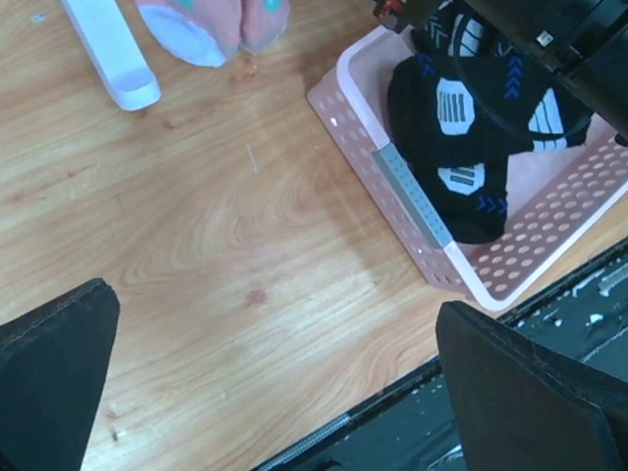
Prompt: Tell me which of the surface at 24,85 and the surface at 97,344 is more distant from the lens.
Response: The surface at 24,85.

Prompt: Could you estimate how far the surface at 209,381 is from the camera? I need it in centimeters.
Response: 41.3 centimetres.

Prompt: Between the surface at 151,218 and the surface at 491,372, what's the distance? I need it in centimeters.
Response: 32.4 centimetres.

Prompt: Which is at less depth: the surface at 491,372 or the surface at 151,218?
Response: The surface at 491,372.

Prompt: Distance of the surface at 160,302 from camera < 20 centimetres?
Response: No.

Prompt: Is the gap between the camera and the surface at 366,249 smaller than 20 centimetres?
Response: No.

